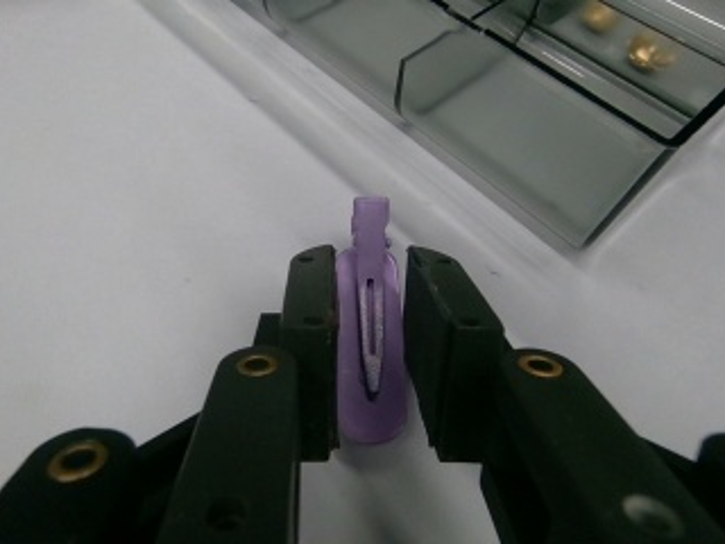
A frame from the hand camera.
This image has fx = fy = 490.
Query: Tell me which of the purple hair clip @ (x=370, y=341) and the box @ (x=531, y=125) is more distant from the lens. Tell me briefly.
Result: My answer is the box.
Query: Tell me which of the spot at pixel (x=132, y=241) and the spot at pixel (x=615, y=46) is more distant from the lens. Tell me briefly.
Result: My answer is the spot at pixel (x=615, y=46).
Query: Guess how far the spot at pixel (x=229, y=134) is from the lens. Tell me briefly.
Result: About 14.3 cm.
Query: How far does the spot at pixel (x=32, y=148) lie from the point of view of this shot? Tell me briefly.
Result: Close to 13.6 cm.
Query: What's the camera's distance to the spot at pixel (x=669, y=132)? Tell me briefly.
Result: About 14.8 cm from the camera.
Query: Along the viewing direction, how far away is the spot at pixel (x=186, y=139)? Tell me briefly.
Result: Somewhere near 14.1 cm.
